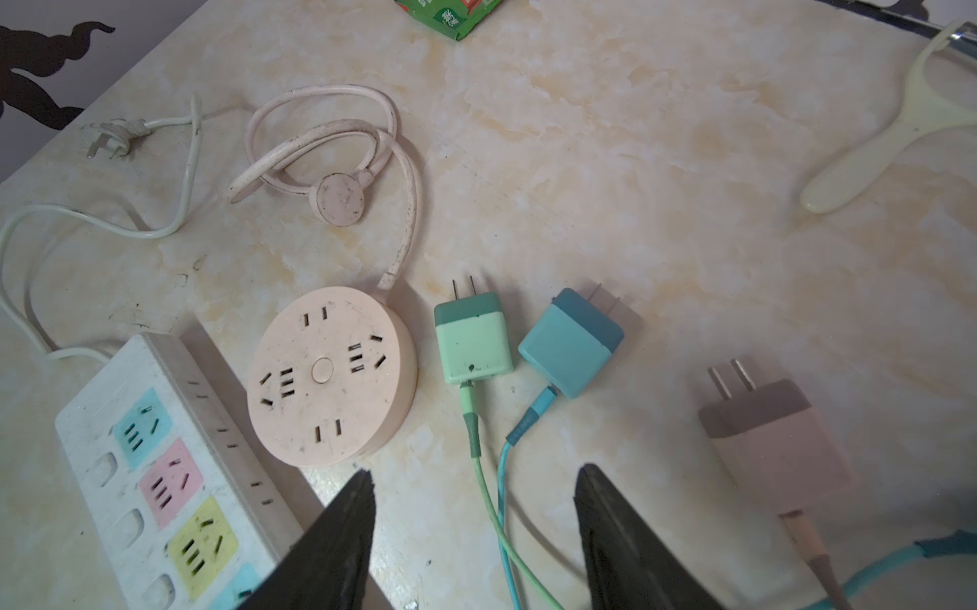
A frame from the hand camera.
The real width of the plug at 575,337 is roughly 4.1 cm.
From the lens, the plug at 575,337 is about 18.7 cm away.
